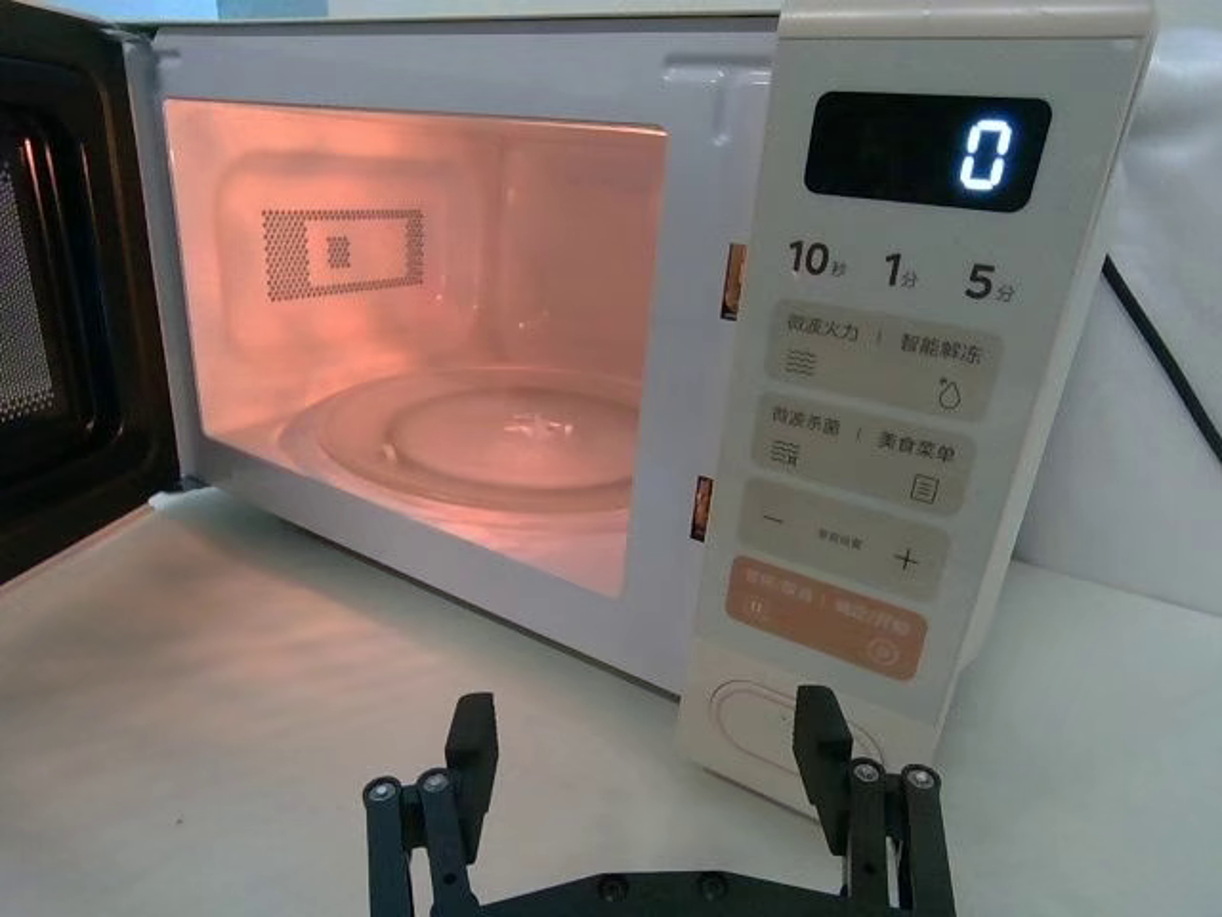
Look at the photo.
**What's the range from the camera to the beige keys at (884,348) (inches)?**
7.8 inches.

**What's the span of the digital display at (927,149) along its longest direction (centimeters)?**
5.3 centimeters.

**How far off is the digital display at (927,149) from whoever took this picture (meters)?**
0.180 meters.

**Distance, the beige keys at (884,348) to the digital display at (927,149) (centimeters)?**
4.9 centimeters.

